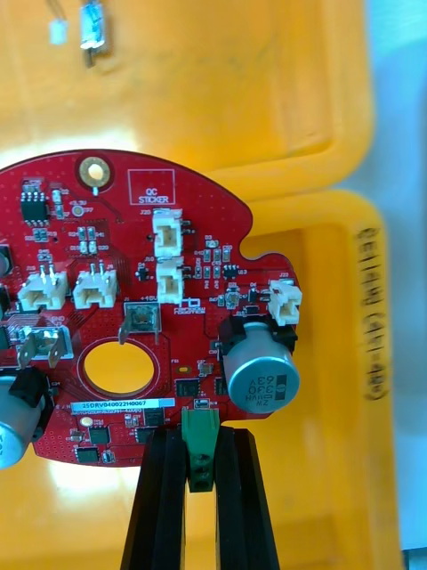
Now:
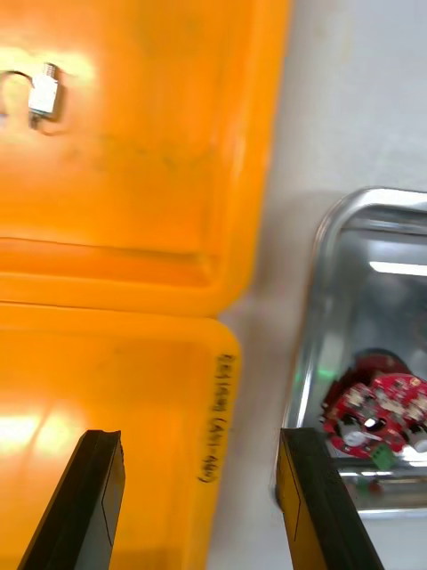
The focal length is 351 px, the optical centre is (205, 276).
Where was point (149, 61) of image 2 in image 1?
out of view
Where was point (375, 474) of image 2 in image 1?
out of view
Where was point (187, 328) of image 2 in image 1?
[312, 207]
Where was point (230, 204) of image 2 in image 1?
[328, 40]
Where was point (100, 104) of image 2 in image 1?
[150, 23]
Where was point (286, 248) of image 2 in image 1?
[390, 124]
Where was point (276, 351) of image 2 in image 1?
[407, 251]
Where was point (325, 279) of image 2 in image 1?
out of view
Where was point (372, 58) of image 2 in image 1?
out of view
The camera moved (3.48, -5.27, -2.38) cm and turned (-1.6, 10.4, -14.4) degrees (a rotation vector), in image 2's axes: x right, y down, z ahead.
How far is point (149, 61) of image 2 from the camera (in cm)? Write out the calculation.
In image 1: out of view, so can't triangulate
Estimated depth ≈ 20.7 cm
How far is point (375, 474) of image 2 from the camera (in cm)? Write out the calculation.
In image 1: out of view, so can't triangulate
Estimated depth ≈ 30.7 cm
